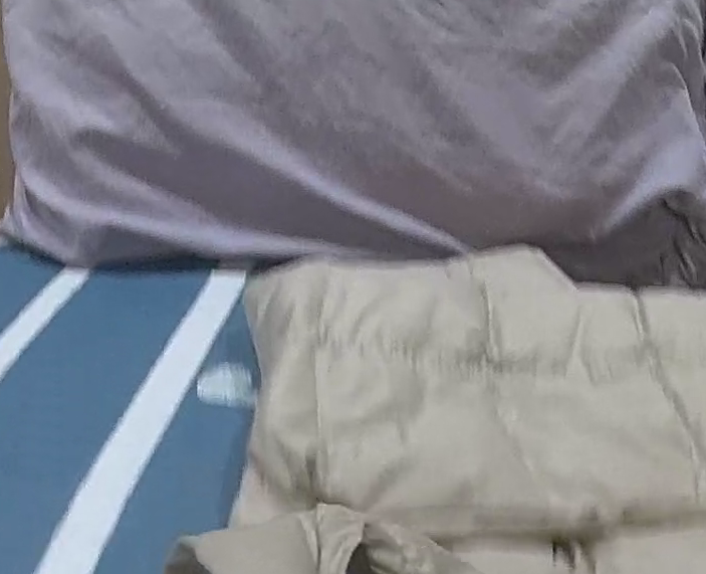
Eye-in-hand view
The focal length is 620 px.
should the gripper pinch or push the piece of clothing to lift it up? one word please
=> pinch
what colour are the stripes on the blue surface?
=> the stripes are white.
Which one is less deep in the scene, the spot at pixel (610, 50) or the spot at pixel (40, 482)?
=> the spot at pixel (40, 482)
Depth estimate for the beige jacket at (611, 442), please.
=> 27.0 centimetres
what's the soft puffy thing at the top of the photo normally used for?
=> resting your head on
